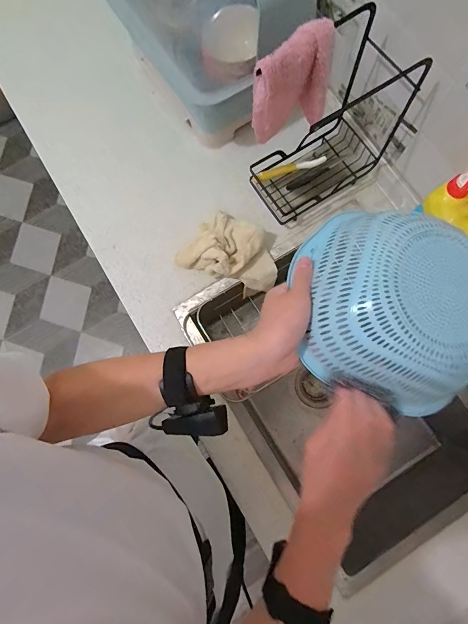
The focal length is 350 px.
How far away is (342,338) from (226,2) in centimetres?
64.7

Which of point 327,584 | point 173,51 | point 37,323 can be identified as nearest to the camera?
point 327,584

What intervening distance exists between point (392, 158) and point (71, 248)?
1.32 metres

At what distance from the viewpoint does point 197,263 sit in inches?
27.29

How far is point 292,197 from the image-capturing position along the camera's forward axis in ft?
2.37

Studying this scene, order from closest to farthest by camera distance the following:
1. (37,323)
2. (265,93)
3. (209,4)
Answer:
(265,93) < (209,4) < (37,323)

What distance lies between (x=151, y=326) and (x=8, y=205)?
1.32 m

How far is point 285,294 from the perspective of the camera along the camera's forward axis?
0.38 m

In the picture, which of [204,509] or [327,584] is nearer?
[327,584]

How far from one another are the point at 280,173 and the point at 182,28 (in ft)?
1.06

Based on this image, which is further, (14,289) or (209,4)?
(14,289)

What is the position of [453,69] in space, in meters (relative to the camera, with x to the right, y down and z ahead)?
(0.307, -0.340, 0.495)

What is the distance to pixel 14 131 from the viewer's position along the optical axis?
1608mm

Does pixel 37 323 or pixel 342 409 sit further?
pixel 37 323

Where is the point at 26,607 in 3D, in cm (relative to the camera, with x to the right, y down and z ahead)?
(-11.3, 16.0, 19.2)

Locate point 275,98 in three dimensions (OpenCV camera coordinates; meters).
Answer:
(0.063, -0.320, 0.529)

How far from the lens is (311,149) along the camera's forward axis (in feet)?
2.45

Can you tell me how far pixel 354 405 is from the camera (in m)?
0.36

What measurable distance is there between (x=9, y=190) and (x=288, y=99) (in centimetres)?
149.7

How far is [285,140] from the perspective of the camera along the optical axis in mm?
779

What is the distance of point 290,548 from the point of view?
1.207 ft

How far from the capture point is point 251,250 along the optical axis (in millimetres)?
674

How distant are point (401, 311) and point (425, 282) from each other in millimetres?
40
